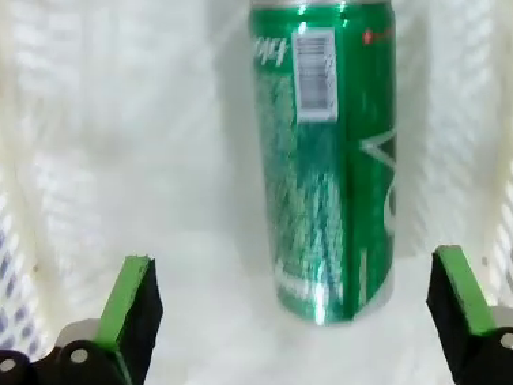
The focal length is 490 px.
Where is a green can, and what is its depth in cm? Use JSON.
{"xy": [325, 48], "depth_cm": 15.0}
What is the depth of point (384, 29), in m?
0.16
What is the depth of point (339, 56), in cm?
15.1
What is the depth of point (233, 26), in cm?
19.7
